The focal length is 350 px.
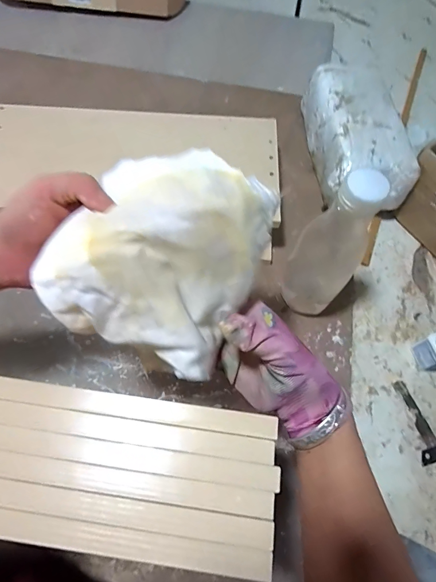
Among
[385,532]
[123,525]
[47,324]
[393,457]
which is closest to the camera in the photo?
[123,525]

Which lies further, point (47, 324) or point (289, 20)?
point (289, 20)

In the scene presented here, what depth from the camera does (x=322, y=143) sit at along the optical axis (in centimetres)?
56.4

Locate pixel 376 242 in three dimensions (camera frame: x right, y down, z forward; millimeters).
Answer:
(258, -79, 568)

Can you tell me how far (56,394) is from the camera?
0.802 feet

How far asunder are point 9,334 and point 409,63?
96.2cm

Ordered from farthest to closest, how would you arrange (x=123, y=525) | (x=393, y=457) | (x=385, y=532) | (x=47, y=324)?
(x=47, y=324), (x=393, y=457), (x=385, y=532), (x=123, y=525)

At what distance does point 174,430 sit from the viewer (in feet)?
0.776

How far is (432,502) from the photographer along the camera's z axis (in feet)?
1.345

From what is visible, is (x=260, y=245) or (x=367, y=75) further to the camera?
(x=367, y=75)

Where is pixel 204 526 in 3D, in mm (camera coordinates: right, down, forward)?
(-8, 144, 213)

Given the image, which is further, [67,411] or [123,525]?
[67,411]

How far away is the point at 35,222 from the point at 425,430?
49.6 cm

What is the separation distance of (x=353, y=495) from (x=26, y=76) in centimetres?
89.1

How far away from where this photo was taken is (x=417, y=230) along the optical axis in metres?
0.565

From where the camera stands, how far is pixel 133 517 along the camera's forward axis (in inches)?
8.45

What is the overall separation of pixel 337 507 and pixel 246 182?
23.8 centimetres

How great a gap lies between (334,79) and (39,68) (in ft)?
1.931

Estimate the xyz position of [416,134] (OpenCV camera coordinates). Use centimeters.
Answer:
(39.3, -31.1, 69.0)

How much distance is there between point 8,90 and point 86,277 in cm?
71.0

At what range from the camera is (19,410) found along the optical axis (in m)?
0.240

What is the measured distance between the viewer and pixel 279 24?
31.22 inches

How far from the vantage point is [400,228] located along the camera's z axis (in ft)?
1.910
